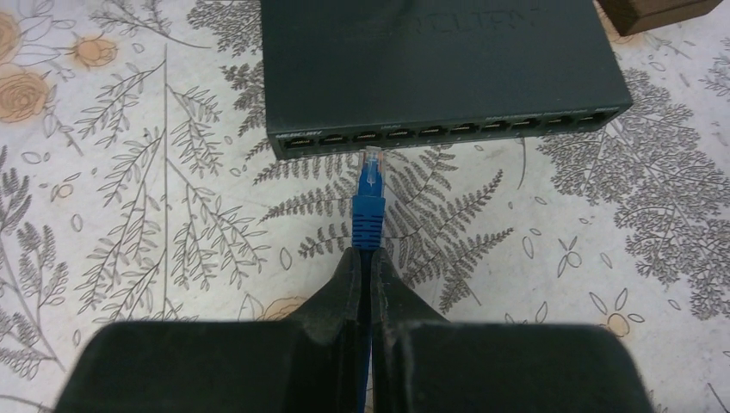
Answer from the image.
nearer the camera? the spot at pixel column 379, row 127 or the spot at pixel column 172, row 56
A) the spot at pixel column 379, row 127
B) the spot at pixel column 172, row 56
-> A) the spot at pixel column 379, row 127
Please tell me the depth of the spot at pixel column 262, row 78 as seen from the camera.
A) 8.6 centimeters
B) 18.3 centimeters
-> B) 18.3 centimeters
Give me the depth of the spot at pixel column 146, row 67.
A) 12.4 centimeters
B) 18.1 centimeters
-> B) 18.1 centimeters
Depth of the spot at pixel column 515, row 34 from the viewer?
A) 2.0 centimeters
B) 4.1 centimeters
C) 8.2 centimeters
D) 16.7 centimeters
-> D) 16.7 centimeters
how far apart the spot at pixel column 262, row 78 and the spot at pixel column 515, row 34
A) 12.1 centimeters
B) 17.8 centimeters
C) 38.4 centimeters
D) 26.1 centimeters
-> A) 12.1 centimeters
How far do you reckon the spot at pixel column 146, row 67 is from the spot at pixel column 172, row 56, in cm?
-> 1.3 centimeters
